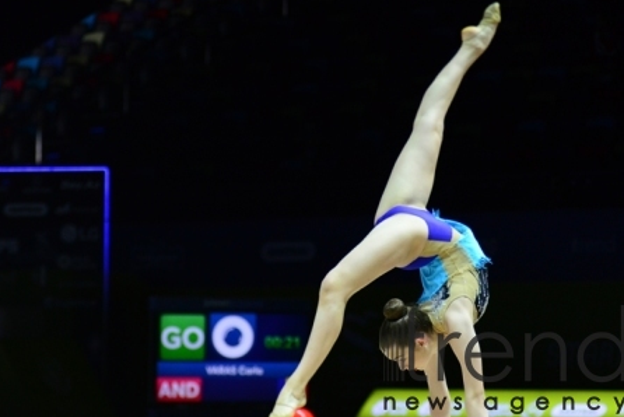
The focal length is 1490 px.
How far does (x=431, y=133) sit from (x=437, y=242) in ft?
1.86

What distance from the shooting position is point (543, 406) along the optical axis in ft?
40.9

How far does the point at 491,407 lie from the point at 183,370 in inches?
110

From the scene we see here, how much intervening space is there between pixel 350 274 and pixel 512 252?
5623 mm

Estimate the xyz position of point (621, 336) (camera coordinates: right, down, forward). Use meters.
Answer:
(2.57, 1.06, 12.31)

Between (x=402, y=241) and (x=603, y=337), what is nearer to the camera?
(x=402, y=241)

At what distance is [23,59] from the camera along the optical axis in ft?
66.3

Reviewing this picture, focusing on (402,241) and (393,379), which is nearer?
(402,241)

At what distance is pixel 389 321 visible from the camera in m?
7.80

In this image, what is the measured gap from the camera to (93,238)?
13.5 meters

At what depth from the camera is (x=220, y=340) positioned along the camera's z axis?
13298 mm

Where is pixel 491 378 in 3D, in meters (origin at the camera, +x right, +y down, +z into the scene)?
(1.53, 1.44, 12.62)

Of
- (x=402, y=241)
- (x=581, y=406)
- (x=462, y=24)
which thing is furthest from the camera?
(x=462, y=24)

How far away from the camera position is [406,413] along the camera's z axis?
1284 cm

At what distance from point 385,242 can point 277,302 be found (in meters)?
5.88

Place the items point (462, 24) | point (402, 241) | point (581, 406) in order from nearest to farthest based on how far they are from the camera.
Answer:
point (402, 241) < point (581, 406) < point (462, 24)

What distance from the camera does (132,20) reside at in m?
20.8

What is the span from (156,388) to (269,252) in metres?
1.60

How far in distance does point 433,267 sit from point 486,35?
128 centimetres

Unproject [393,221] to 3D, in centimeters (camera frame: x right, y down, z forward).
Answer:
(41, 7, 752)

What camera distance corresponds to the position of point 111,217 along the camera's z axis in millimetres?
14103

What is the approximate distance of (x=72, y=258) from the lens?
44.4 ft
